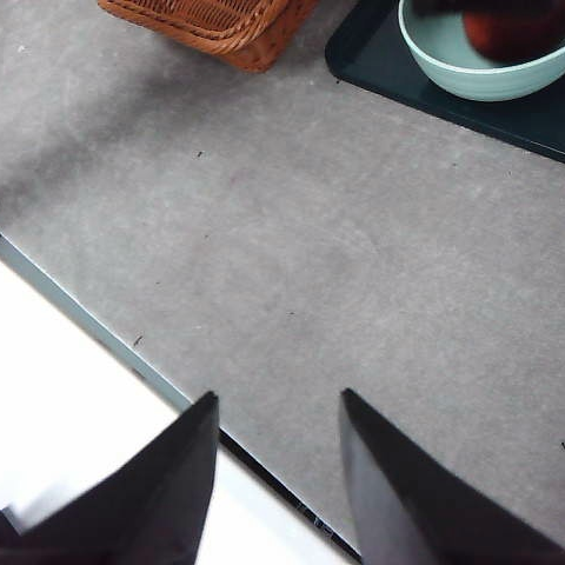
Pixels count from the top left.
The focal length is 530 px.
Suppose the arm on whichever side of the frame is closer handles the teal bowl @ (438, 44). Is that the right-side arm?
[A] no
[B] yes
[B]

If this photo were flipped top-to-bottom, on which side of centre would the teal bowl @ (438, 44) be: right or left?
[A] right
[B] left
[A]

